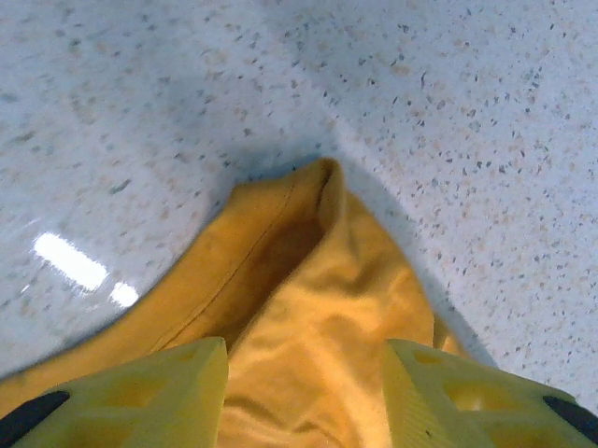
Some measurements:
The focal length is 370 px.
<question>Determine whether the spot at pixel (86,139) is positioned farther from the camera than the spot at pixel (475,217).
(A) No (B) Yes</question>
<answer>(A) No</answer>
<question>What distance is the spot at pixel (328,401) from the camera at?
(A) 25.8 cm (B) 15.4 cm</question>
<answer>(B) 15.4 cm</answer>
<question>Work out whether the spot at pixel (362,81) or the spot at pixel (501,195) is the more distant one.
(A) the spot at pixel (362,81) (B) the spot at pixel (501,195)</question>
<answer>(B) the spot at pixel (501,195)</answer>
